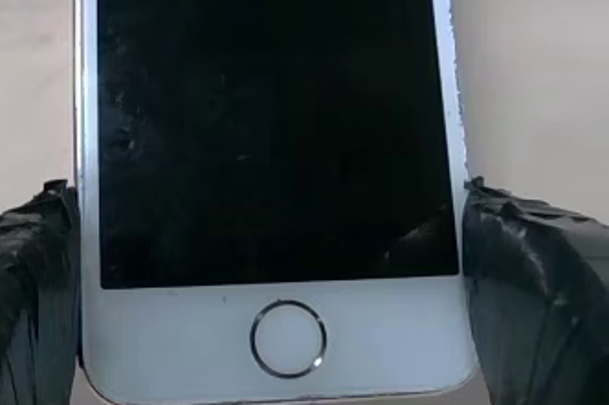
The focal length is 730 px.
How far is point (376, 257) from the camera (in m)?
0.099
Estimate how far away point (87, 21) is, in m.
0.106
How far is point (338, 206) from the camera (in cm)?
10.1
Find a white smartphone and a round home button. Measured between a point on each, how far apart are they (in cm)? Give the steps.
White smartphone: at (270, 134), depth ~ 10.2 cm
Round home button: at (287, 338), depth ~ 9.7 cm
Difference in the image plane ~ 2.8 cm
Depth difference = 10.2 - 9.7 = 0.5 cm
Total distance = sqrt(difference in the image plane**2 + depth difference**2) = sqrt(2.8**2 + 0.5**2) = 2.8 cm
